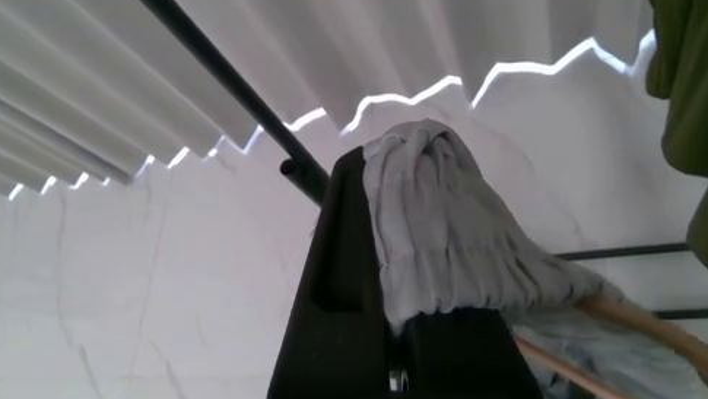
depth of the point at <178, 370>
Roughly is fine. 56 in.
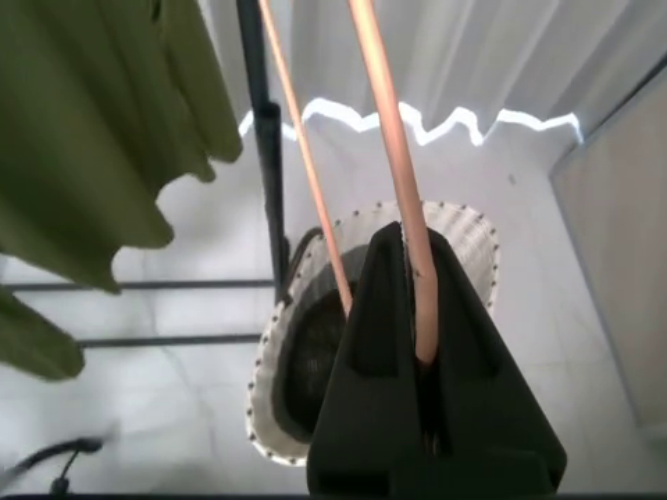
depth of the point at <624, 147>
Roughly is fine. 49 in.
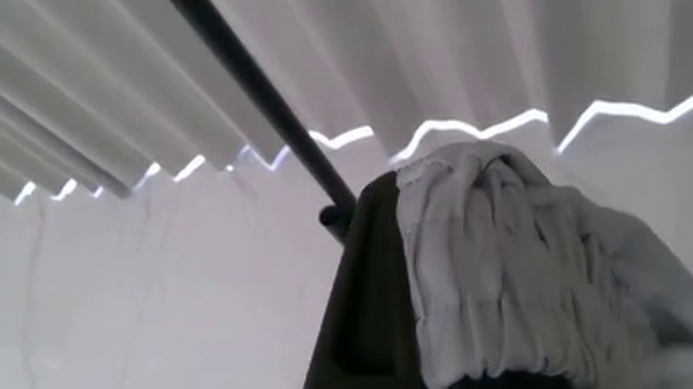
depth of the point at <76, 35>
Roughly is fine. 54 in.
